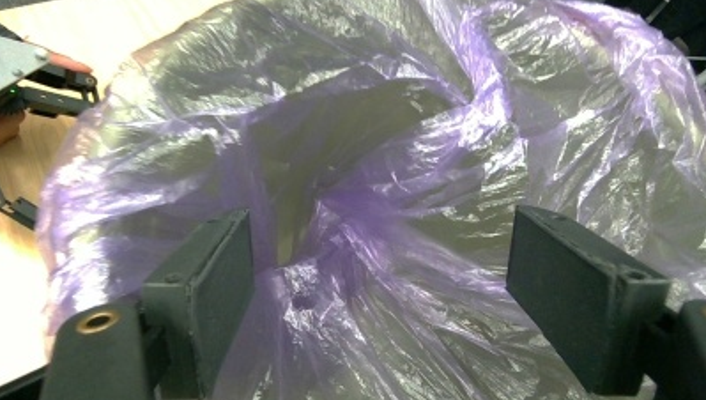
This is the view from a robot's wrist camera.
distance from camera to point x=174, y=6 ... 0.433 m.
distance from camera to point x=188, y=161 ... 0.102 m.
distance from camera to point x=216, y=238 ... 0.080 m.
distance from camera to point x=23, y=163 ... 0.315 m.
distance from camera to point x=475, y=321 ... 0.145 m.
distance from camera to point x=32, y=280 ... 0.272 m.
